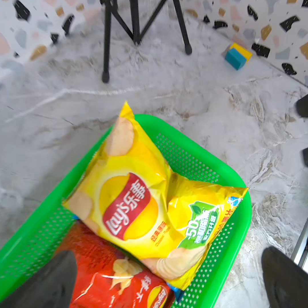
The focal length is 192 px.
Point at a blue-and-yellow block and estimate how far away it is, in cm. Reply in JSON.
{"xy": [238, 55], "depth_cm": 49.9}
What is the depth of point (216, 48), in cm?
54.0
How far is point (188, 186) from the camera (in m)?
0.24
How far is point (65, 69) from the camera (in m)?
0.47
